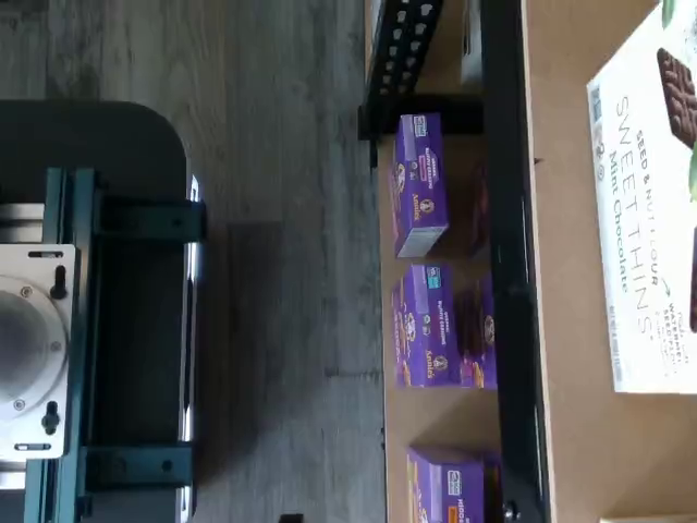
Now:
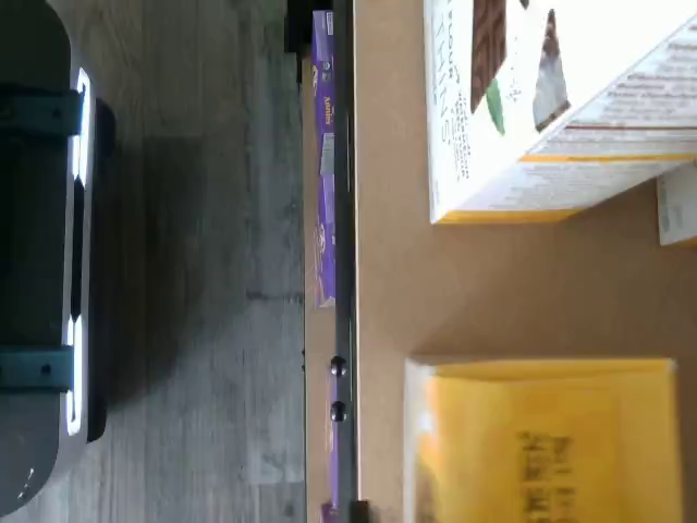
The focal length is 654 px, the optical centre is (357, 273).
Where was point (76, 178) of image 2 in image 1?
[189, 278]
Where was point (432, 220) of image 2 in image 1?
[618, 389]
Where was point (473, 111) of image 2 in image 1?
[692, 330]
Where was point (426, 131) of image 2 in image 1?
[605, 306]
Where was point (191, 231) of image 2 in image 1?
[271, 311]
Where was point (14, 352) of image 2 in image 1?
[138, 450]
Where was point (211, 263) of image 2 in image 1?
[291, 341]
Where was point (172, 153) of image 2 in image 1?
[254, 236]
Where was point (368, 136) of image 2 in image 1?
[553, 312]
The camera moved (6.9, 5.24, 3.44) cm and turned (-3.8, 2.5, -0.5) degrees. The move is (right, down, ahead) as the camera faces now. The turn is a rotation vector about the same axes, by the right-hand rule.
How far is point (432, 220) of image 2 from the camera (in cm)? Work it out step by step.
Same point in image 1: (618, 389)
Lens distortion: small
Without the rotation = (618, 389) rotated by (3.8, -2.5, 0.5) degrees = (582, 345)
Shift in x = 582 - 432 = 150 px
Pixels from centre = 582 - 357 = 225 px
Depth = (focal length · move right - pixels from centre · move ahead) / shift = (654 · 6.9 - 225 · 3.44) / 150 = (4512.6 - 774) / 150 = 3738.6 / 150 = 24.9 cm
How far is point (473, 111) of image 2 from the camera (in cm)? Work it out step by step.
Same point in image 1: (692, 330)
Lens distortion: small
Without the rotation = (692, 330) rotated by (3.8, -2.5, 0.5) degrees = (655, 288)
Shift in x = 655 - 473 = 182 px
Pixels from centre = 655 - 357 = 298 px
Depth = (focal length · move right - pixels from centre · move ahead) / shift = (654 · 6.9 - 298 · 3.44) / 182 = (4512.6 - 1025.12) / 182 = 3487.48 / 182 = 19.2 cm
